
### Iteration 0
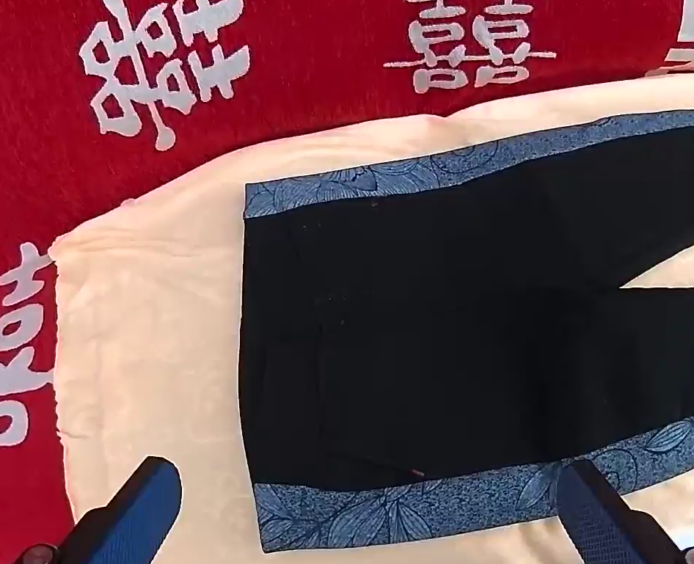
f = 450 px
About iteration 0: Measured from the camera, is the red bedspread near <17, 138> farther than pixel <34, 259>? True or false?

false


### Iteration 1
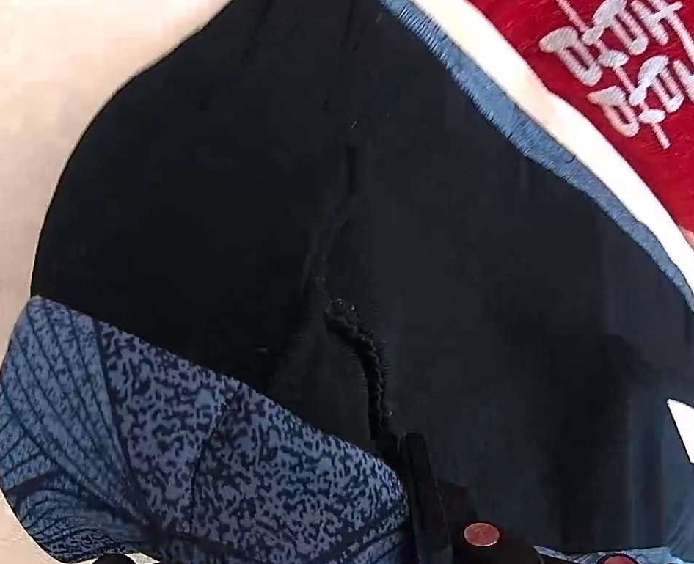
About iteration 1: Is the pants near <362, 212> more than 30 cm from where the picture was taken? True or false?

false

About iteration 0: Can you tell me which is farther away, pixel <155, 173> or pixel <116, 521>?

pixel <155, 173>

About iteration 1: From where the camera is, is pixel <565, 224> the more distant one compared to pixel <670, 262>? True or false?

false

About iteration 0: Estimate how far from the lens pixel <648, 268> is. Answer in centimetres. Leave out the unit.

37.6

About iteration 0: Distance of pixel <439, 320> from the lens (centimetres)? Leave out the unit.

40.1

